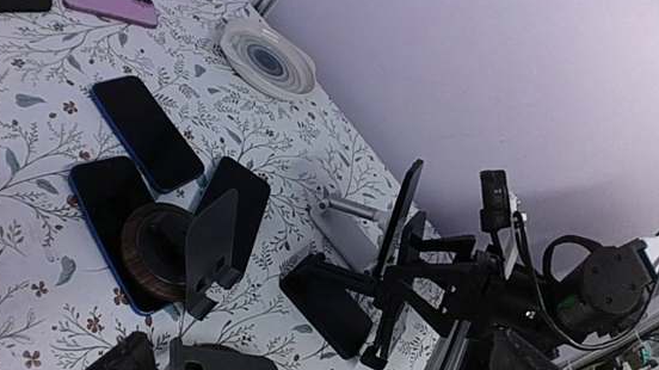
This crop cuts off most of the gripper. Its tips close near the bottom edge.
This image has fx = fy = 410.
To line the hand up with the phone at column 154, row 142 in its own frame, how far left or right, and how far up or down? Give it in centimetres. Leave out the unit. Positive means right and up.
[-17.6, -7.4]
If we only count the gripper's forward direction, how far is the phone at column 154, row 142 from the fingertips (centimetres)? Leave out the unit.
30.4
